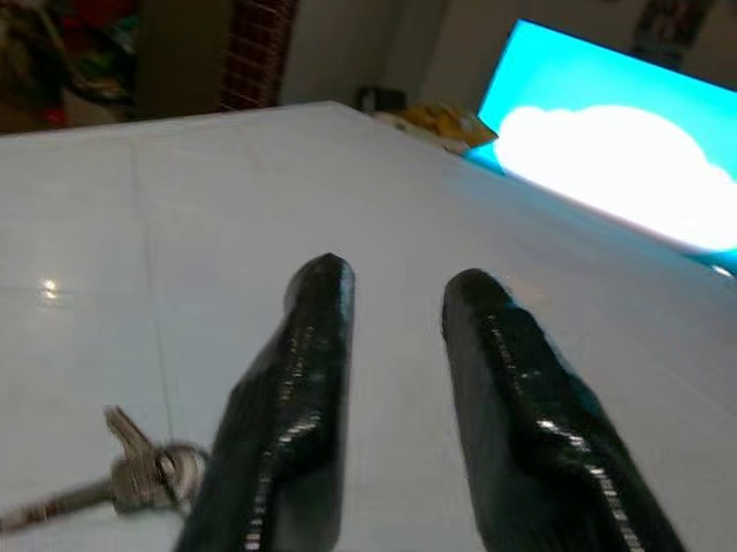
foreground pick, the point at (85, 445) vs the point at (100, 163) ... The point at (85, 445)
the keys at (128, 476) / the point at (68, 493) distance ... 0.7 in
the keys at (128, 476) camera range ... 6.3 in
viewer distance to the point at (171, 529) ... 6.0 in
the point at (35, 508) compared to the point at (534, 357), nearer ... The point at (534, 357)
